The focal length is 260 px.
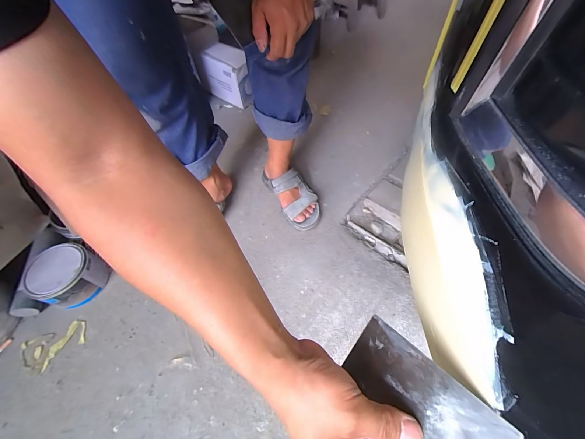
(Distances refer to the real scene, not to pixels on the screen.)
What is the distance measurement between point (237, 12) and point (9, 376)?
81.1 centimetres

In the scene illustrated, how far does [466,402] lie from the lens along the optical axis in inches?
7.29

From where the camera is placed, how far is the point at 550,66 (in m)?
0.179

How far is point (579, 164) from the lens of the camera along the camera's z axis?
170 mm

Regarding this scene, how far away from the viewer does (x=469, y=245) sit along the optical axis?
8.43 inches

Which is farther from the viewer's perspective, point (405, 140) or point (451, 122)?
point (405, 140)

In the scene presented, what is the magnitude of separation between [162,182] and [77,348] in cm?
60.8

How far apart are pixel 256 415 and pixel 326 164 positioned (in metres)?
0.699

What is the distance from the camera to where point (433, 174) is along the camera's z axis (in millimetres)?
260

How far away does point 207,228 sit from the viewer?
22.1 centimetres

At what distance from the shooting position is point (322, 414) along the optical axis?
181mm

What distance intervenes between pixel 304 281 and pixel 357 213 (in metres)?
0.270

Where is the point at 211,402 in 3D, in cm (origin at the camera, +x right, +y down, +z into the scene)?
(-16.0, 36.2, 52.1)

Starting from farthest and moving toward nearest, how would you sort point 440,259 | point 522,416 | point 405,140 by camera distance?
point 405,140, point 440,259, point 522,416

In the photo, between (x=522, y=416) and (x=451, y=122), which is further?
(x=451, y=122)

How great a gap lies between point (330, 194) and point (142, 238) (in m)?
0.644

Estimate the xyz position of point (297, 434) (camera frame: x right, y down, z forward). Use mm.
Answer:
(4, 153, 187)

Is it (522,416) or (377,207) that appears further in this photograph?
(377,207)

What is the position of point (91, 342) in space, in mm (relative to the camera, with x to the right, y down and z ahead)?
(-448, 273, 585)

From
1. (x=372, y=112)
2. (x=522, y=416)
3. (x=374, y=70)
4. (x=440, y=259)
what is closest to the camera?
(x=522, y=416)

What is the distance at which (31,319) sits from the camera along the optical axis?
2.022 feet

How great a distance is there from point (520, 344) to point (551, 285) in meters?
0.044

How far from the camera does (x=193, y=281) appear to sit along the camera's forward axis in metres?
0.199
